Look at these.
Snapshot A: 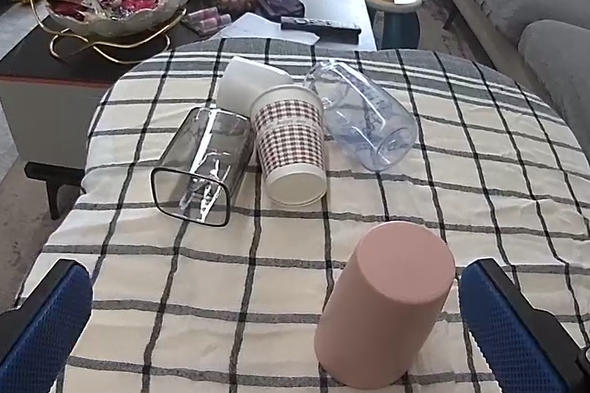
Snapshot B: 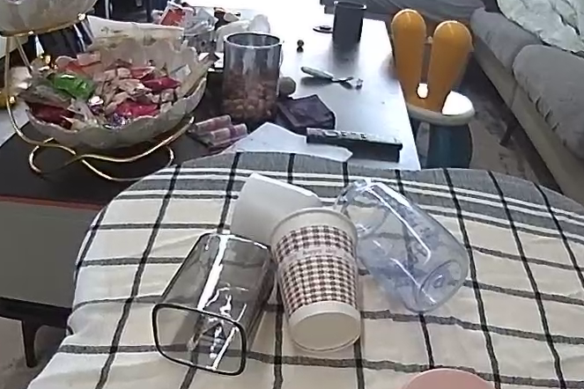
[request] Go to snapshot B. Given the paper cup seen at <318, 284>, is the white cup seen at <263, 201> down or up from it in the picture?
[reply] up
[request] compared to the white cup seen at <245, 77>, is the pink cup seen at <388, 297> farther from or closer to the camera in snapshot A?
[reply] closer
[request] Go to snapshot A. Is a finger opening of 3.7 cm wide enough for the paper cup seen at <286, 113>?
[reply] no
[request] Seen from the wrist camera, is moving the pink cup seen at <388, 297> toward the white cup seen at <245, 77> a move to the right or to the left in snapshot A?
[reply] left
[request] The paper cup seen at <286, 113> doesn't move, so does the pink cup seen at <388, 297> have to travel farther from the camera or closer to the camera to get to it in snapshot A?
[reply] farther
